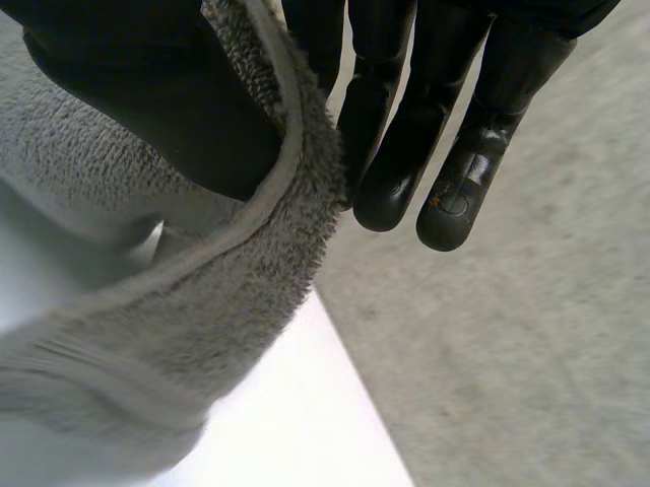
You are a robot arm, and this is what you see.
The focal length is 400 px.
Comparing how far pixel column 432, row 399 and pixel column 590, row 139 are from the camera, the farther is pixel column 432, row 399.
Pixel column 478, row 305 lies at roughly sixty-two centimetres from the camera.
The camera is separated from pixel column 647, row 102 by fifty-three centimetres.
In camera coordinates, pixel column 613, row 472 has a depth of fifty-four centimetres.
